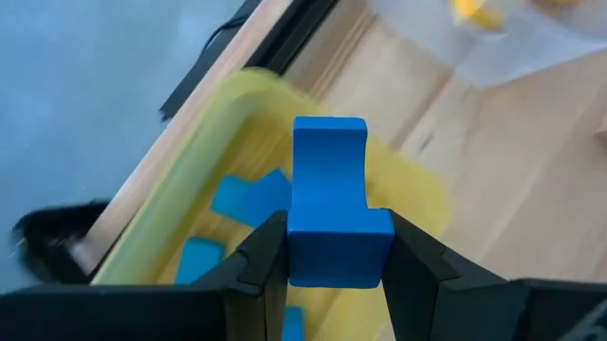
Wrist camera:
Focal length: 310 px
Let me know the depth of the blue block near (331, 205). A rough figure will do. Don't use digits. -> Ninety-one millimetres.
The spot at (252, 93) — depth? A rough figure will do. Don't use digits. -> One hundred seventy millimetres.
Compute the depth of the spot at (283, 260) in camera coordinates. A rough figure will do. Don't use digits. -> Eighty-two millimetres.
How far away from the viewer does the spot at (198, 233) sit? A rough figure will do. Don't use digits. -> Two hundred six millimetres.
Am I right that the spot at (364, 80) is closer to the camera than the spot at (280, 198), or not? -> No.
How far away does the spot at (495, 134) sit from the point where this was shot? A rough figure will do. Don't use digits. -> Two hundred ten millimetres.
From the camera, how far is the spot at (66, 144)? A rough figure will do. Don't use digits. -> One thousand thirty-nine millimetres.
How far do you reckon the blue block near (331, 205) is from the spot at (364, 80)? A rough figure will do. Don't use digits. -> One hundred forty-seven millimetres.
